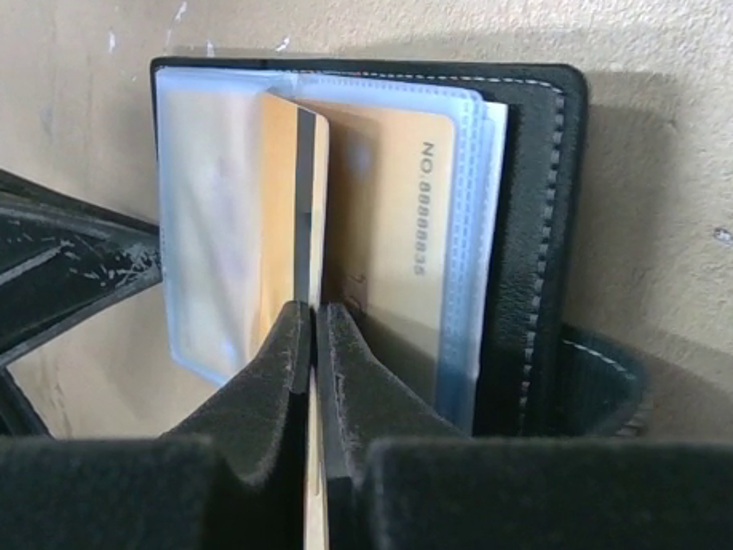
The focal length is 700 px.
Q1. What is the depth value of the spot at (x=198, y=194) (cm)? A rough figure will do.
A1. 19 cm

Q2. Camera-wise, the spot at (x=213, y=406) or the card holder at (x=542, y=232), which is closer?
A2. the spot at (x=213, y=406)

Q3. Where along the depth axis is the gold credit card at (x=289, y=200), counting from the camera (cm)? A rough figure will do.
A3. 16 cm

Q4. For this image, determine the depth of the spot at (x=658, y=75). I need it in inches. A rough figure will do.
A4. 4 in

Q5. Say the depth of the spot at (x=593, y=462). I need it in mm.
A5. 35 mm

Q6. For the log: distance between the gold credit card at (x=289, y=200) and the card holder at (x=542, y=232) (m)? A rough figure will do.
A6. 0.06 m

